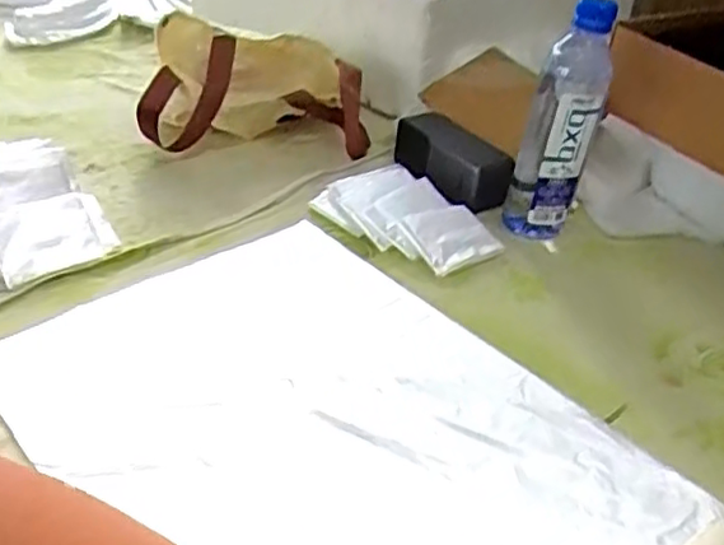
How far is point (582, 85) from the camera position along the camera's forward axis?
660 mm

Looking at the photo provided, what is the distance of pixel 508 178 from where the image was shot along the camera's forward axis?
753 millimetres

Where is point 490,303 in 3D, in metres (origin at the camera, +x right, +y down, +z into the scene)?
(0.107, 0.026, 0.634)

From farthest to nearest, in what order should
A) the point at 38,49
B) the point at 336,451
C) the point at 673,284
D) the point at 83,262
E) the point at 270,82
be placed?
1. the point at 38,49
2. the point at 270,82
3. the point at 673,284
4. the point at 83,262
5. the point at 336,451

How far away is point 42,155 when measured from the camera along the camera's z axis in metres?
0.65

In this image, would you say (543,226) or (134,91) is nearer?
(543,226)

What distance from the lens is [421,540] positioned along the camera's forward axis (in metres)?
0.45

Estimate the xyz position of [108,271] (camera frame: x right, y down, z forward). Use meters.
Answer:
(-0.206, 0.000, 0.614)

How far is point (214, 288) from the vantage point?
0.60m

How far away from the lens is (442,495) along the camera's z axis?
461mm

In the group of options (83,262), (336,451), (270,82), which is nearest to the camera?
(336,451)

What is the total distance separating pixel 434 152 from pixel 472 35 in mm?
184

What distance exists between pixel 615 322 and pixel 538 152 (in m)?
0.17

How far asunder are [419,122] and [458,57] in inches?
4.94

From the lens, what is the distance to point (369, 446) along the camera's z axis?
0.49 metres

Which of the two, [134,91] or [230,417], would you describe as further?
[134,91]

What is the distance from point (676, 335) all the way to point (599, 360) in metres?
0.08

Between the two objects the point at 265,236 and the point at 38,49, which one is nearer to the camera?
the point at 265,236

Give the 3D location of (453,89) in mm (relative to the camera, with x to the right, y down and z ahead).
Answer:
(102, -204, 857)

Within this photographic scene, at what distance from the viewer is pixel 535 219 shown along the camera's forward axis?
0.72m

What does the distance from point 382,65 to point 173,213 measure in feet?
1.16

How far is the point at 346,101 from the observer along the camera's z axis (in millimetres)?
865

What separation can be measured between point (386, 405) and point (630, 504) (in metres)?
0.16
